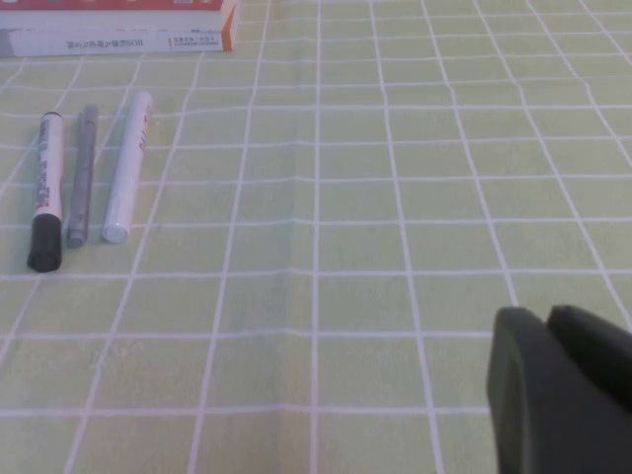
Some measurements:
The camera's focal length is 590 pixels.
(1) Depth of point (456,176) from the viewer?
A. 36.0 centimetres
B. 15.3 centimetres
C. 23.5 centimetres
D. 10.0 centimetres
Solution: A.
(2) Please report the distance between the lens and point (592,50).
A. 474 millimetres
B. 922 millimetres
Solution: A.
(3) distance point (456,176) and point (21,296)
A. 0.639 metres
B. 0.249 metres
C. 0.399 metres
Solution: B.
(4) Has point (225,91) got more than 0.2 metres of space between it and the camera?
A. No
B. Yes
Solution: B.
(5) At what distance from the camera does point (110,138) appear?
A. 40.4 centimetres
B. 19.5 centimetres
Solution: A.
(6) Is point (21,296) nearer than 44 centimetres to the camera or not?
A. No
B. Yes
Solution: B.
